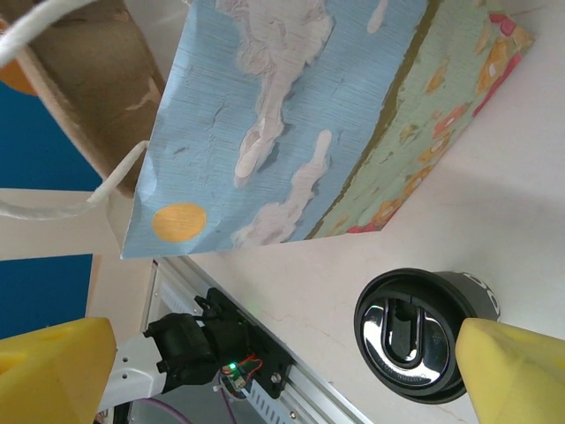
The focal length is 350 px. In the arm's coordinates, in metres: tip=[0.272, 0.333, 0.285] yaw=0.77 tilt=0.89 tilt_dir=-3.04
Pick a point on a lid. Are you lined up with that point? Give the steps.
Lid: pixel (409, 320)
Spot straight below the gripper: (509, 261)
Gap right in the image ≈ -0.031 m
Gap up in the image ≈ -0.031 m
Image right, in the arm's axes = (cos(yaw), sin(yaw)) = (cos(0.77), sin(0.77)) = (0.718, 0.696)
Image up, in the arm's axes = (-sin(yaw), cos(yaw)) = (-0.696, 0.718)
Move = gap right · image right + gap up · image up = -0.031 · (0.718, 0.696) + (-0.031) · (-0.696, 0.718) = (-0.001, -0.044) m
New position = tip + move = (0.272, 0.333) + (-0.001, -0.044) = (0.271, 0.289) m
Length of the move = √((-0.001)² + (-0.044)²) = 0.044 m
Lined up (within 0.02 m)? 0.044 ≥ 0.02, so no
